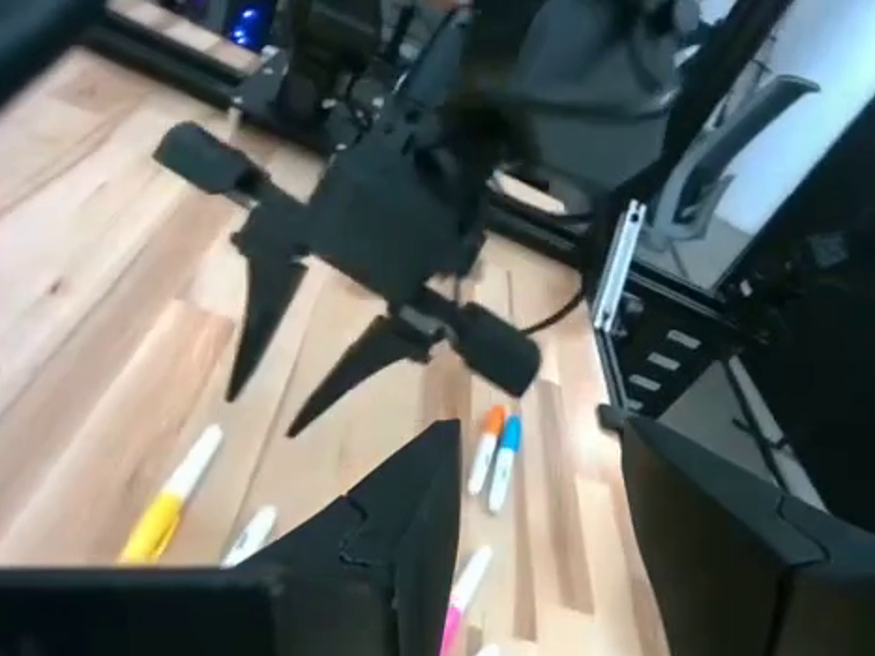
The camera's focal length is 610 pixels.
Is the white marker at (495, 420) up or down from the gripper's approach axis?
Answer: Down
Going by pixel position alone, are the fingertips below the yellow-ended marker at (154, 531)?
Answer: No
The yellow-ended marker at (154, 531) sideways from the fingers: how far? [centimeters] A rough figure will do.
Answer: Left by 17 cm
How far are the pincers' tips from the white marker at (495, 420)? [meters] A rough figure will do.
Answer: Roughly 0.35 m
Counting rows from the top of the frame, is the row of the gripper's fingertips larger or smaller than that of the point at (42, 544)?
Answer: Smaller
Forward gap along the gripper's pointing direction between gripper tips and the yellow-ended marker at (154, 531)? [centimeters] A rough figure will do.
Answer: Roughly 14 cm
